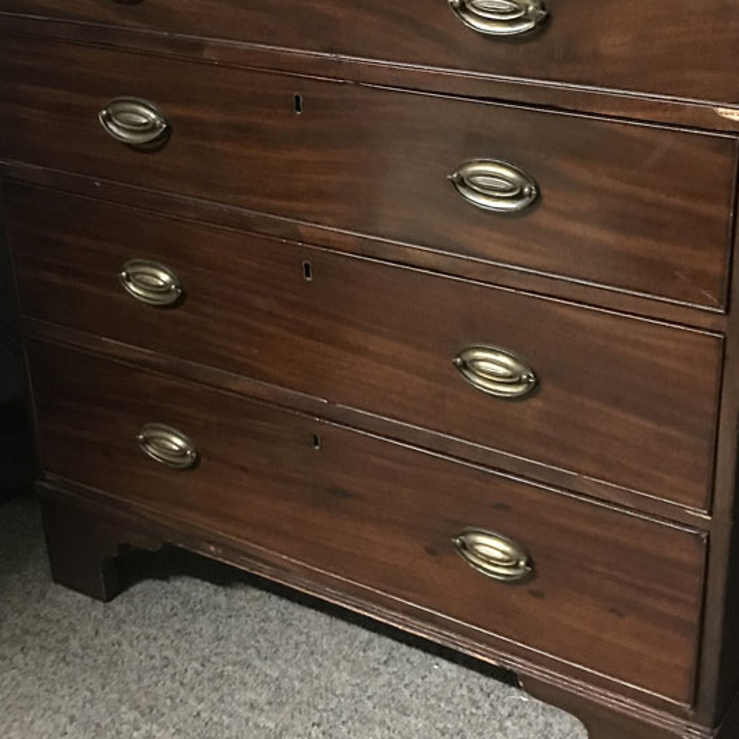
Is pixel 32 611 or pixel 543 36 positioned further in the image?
pixel 32 611

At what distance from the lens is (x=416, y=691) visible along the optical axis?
143 cm

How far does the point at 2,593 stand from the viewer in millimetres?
1620

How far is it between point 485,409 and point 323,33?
370mm

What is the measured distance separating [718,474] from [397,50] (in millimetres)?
450

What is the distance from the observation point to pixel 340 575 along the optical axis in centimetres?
138

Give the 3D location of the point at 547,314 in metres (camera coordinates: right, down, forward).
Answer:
(0.15, -0.05, 1.09)

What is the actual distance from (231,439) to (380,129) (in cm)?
43

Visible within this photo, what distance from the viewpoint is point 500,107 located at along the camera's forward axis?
3.38 feet

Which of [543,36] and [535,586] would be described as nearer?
[543,36]

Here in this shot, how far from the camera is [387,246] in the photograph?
1156mm

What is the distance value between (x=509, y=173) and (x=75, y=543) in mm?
815

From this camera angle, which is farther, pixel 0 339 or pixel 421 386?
pixel 0 339

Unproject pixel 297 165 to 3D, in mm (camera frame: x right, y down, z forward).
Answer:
(-67, -191, 1178)

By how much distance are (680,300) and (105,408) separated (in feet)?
2.39

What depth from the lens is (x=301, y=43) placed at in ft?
3.67

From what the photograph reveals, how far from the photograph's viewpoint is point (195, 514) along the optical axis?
1.47 metres

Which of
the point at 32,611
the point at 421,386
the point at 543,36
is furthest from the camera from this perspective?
the point at 32,611

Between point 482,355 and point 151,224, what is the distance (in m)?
0.39

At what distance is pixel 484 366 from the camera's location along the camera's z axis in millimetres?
1149

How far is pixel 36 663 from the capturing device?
150 cm

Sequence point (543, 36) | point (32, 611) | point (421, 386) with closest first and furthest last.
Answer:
point (543, 36), point (421, 386), point (32, 611)

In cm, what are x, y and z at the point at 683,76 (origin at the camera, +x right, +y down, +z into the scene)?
(24, -22, 94)
